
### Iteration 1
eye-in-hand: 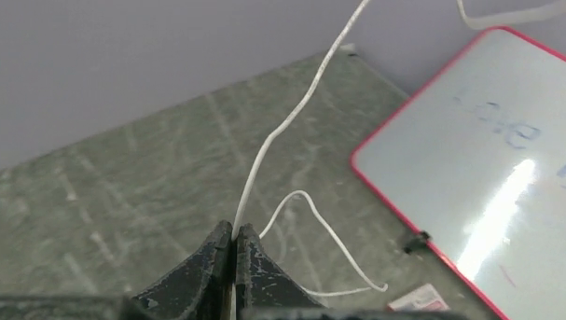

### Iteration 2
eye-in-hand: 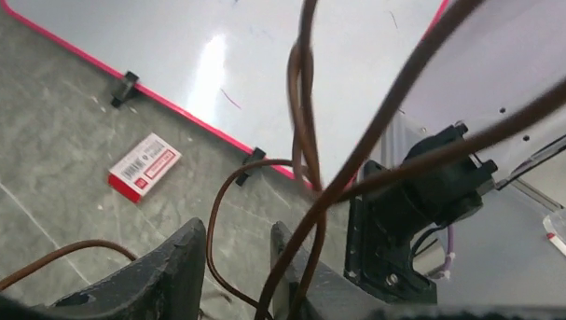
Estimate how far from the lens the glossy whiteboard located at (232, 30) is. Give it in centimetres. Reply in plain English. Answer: Approximately 43.5 centimetres.
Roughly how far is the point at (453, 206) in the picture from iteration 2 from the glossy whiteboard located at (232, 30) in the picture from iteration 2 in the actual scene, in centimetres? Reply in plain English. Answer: Around 29.3 centimetres.
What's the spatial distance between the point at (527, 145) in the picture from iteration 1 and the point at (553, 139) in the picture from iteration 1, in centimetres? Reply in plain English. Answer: Best guess: 2.8 centimetres.
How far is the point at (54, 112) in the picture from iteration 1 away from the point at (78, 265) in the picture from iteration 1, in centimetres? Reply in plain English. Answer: Looks like 21.3 centimetres.
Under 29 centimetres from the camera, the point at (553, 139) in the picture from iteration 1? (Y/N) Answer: N
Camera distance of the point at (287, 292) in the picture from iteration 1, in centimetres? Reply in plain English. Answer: 8.2 centimetres from the camera.
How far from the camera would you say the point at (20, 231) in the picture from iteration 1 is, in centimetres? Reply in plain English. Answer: It's about 46.6 centimetres away.
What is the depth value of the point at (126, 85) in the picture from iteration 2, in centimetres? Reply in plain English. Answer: Estimated at 39.8 centimetres.
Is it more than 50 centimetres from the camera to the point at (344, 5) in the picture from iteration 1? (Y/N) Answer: Y
